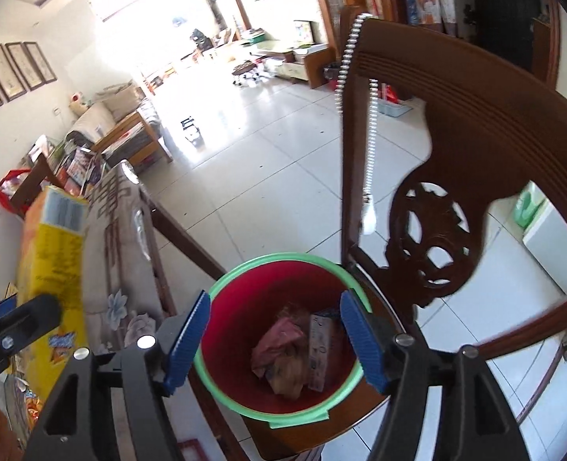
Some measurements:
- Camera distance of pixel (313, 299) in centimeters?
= 41.4
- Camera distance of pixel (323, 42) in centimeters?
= 191.9
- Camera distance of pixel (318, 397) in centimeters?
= 33.7
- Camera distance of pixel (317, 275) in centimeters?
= 35.9
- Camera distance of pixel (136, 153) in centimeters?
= 183.2
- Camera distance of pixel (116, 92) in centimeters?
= 240.9
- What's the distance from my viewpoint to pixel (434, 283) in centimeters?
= 30.1
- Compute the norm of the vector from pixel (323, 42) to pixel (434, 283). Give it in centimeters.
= 259.7
